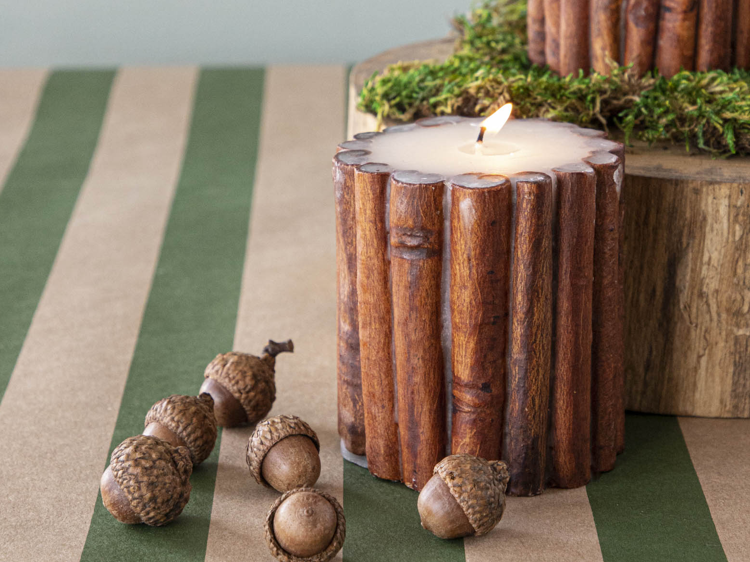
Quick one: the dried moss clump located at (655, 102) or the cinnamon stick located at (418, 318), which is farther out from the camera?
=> The dried moss clump, by depth.
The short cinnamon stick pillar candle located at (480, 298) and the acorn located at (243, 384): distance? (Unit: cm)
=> About 8.5 cm apart.
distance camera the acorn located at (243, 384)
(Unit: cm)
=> It's 49.7 cm away.
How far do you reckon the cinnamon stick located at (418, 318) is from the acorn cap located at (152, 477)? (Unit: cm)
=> 7.6 cm
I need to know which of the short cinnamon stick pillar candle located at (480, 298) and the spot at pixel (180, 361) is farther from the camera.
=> That's the spot at pixel (180, 361).
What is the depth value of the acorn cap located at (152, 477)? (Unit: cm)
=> About 44.8 cm.
